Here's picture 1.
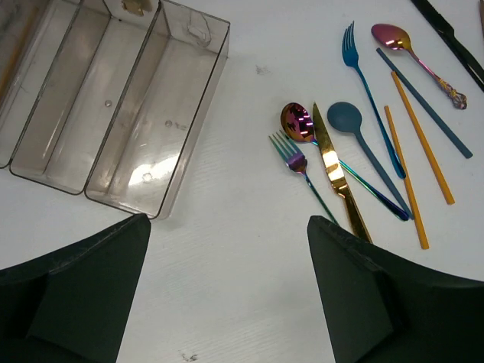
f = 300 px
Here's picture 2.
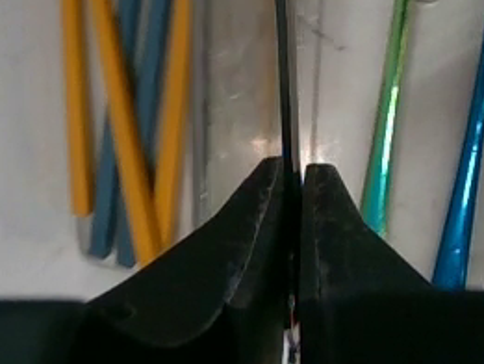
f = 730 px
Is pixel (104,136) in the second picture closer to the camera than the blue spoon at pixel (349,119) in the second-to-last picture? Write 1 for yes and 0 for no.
1
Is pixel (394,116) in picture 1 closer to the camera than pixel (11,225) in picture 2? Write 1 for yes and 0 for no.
0
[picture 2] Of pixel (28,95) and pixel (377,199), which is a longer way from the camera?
Pixel (28,95)
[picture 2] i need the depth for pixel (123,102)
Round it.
23 cm
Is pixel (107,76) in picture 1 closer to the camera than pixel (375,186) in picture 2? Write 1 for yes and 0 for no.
0
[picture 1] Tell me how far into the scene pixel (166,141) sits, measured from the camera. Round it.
36 cm
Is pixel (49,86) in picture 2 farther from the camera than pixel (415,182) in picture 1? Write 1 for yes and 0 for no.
0
